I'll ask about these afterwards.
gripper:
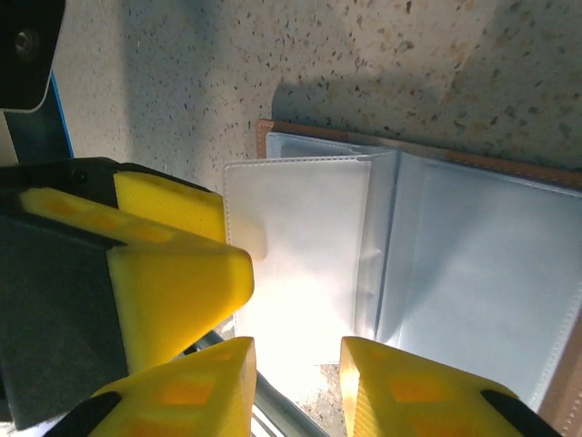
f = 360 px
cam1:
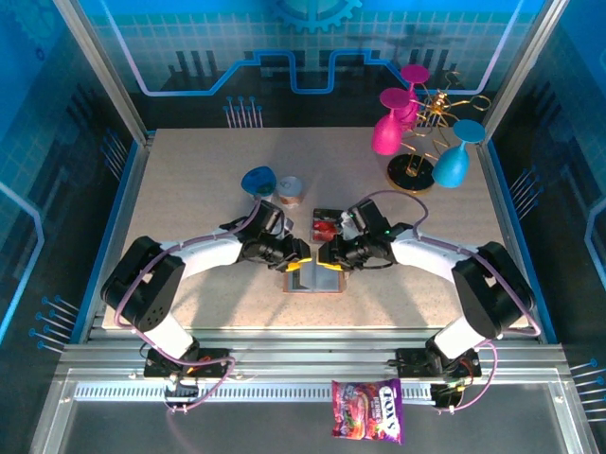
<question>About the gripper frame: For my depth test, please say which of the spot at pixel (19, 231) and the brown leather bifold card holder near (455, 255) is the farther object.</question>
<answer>The brown leather bifold card holder near (455, 255)</answer>
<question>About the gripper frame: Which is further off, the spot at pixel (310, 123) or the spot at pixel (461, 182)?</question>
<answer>The spot at pixel (310, 123)</answer>
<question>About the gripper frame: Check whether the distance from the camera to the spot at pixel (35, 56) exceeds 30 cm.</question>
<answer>No</answer>
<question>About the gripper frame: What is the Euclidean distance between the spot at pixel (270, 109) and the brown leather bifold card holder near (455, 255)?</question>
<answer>11.4 cm</answer>
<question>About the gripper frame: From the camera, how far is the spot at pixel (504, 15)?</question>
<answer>9.9 cm</answer>
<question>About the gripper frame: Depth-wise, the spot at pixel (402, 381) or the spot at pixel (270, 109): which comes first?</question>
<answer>The spot at pixel (402, 381)</answer>
